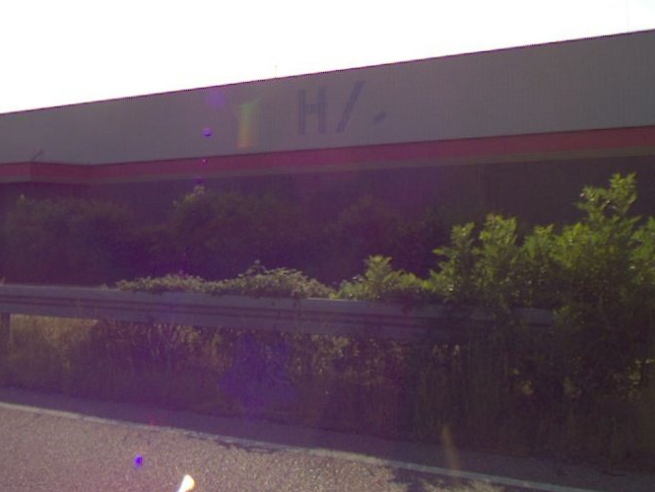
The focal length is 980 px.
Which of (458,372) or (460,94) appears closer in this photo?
(458,372)

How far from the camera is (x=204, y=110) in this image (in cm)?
4820

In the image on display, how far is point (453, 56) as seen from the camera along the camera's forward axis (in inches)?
1617

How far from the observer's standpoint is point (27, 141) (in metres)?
54.9

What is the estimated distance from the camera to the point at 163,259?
3647 centimetres

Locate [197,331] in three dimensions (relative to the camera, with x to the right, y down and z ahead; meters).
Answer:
(-1.31, 0.83, 9.72)

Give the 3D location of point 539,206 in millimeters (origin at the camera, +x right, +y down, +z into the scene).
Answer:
(8027, -1498, 39866)

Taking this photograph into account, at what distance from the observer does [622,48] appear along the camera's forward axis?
3817 centimetres

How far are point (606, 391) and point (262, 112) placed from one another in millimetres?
40377

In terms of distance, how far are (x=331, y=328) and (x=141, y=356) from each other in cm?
214

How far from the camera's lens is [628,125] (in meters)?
38.0

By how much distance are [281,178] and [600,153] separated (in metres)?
14.3

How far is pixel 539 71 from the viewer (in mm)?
39743

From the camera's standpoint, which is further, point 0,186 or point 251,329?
point 0,186

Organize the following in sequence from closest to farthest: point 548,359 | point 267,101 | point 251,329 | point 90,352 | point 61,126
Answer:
point 548,359 < point 251,329 < point 90,352 < point 267,101 < point 61,126

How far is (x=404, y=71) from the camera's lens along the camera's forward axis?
4262 centimetres

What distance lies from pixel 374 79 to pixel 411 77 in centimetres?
175

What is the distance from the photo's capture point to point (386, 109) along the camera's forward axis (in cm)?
4310

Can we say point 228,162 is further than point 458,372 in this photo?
Yes

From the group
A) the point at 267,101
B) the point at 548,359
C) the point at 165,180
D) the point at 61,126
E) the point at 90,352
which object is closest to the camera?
the point at 548,359

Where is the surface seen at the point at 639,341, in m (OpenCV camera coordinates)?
(2.04, 0.61, 6.96)

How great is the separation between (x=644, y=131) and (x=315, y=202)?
1415 centimetres

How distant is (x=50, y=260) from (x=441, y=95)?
689 inches
